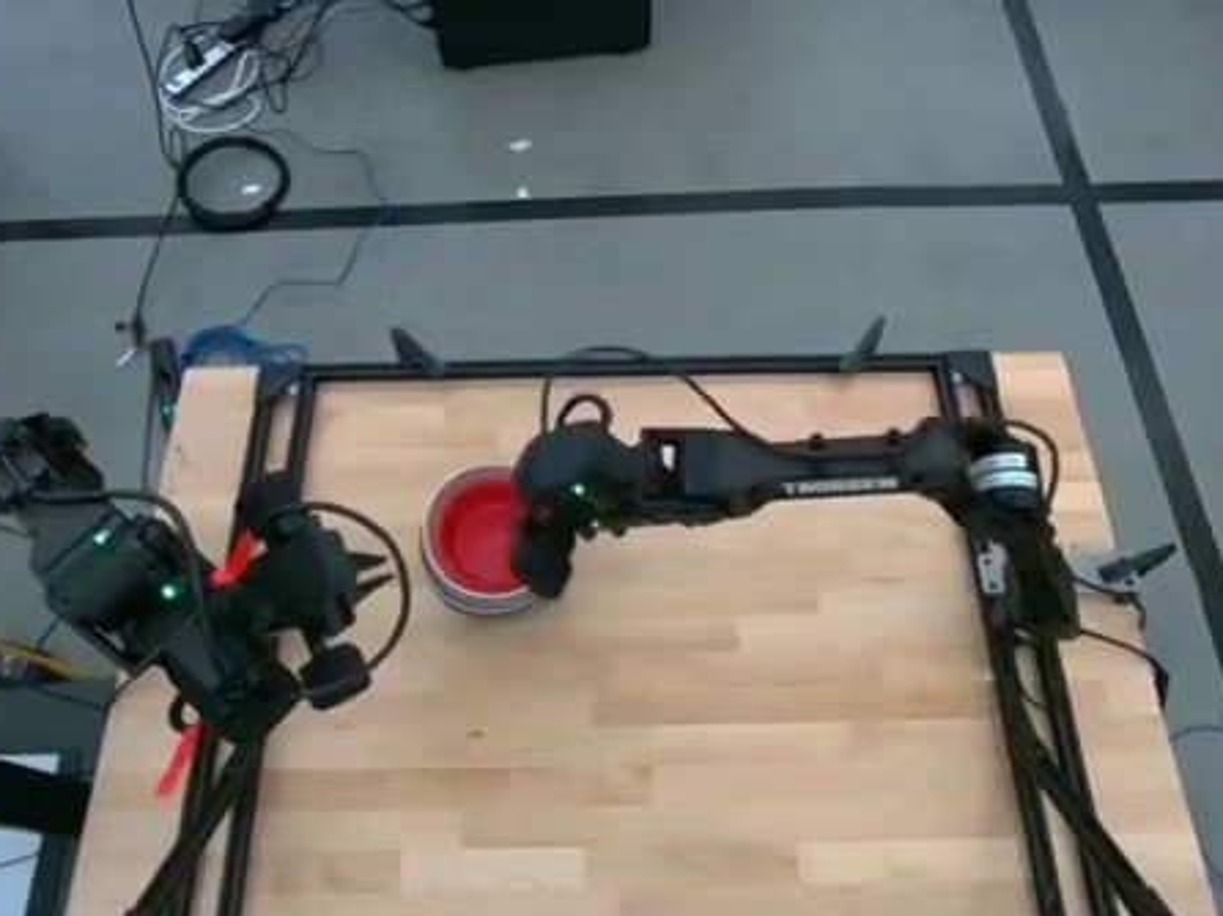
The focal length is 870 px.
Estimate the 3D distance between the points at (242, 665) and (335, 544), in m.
0.116
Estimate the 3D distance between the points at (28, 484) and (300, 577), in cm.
19.2
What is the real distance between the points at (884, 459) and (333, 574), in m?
0.429
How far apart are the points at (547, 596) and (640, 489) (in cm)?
16.3
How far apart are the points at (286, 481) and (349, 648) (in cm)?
14.2
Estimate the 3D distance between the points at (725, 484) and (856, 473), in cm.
10.5
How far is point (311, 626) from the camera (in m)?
0.675
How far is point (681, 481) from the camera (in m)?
0.730
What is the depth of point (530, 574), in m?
0.802
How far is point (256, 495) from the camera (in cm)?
68.2
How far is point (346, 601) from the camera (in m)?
0.683
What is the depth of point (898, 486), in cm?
70.8
